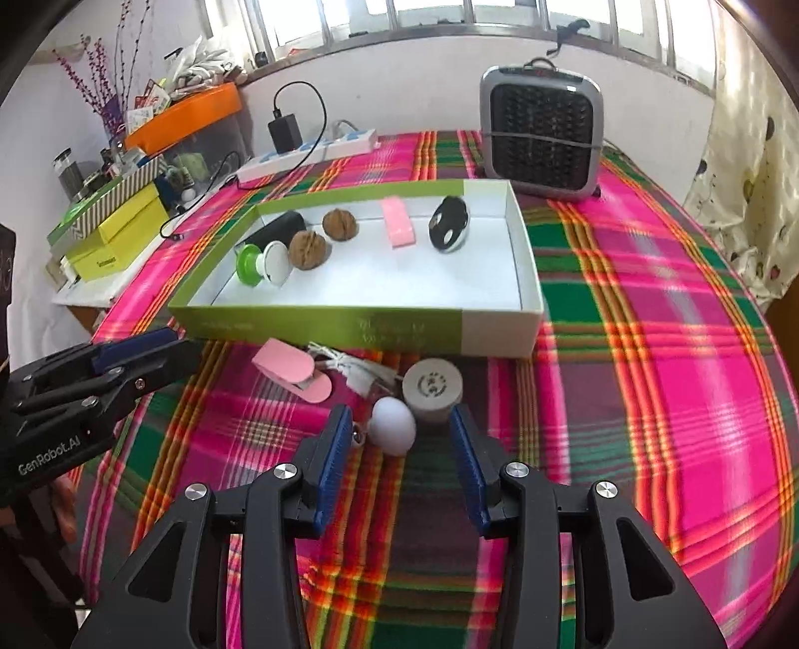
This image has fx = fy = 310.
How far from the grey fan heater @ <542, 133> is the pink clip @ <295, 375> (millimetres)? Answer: About 270 mm
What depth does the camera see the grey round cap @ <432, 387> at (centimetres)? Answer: About 13.2 cm
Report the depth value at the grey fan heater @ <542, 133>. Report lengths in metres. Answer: About 0.204 m
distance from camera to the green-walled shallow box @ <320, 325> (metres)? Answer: About 0.157 m
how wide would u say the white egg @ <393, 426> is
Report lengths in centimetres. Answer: About 2.0 cm
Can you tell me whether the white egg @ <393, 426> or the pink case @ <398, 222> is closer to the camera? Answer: The white egg
